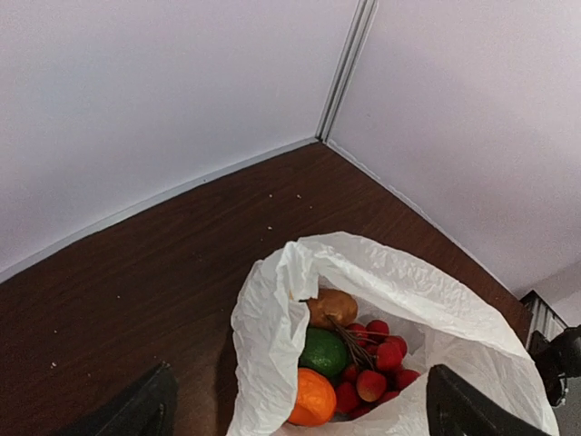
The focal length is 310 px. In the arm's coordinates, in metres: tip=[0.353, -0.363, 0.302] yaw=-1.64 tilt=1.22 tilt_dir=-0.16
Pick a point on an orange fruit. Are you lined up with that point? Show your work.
Orange fruit: pixel (313, 411)
Going straight down, the gripper lands: below the image
Gap right in the image ≈ 0.073 m
Gap up in the image ≈ 0.036 m
Image right, in the arm's axes = (cos(yaw), sin(yaw)) = (cos(-1.64), sin(-1.64)) = (-0.069, -0.998)
Image up, in the arm's axes = (-sin(yaw), cos(yaw)) = (0.998, -0.069)
Move = gap right * image right + gap up * image up = 0.073 * (-0.069, -0.998) + 0.036 * (0.998, -0.069) = (0.031, -0.075) m
New position = tip + move = (0.353, -0.363) + (0.031, -0.075) = (0.384, -0.438) m
Distance to move = sqrt(0.031^2 + (-0.075)^2) = 0.081 m
Lined up (within 0.02 m)? 0.081 >= 0.02, so no
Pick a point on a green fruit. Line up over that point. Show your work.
Green fruit: pixel (323, 354)
Going straight down, the gripper lands: below the image
Gap right in the image ≈ 0.087 m
Gap up in the image ≈ 0.106 m
Image right, in the arm's axes = (cos(yaw), sin(yaw)) = (cos(-1.64), sin(-1.64)) = (-0.069, -0.998)
Image up, in the arm's axes = (-sin(yaw), cos(yaw)) = (0.998, -0.069)
Move = gap right * image right + gap up * image up = 0.087 * (-0.069, -0.998) + 0.106 * (0.998, -0.069) = (0.100, -0.094) m
New position = tip + move = (0.353, -0.363) + (0.100, -0.094) = (0.453, -0.457) m
Distance to move = sqrt(0.100^2 + (-0.094)^2) = 0.137 m
Lined up to begin with (within 0.02 m)? 0.137 >= 0.02, so no
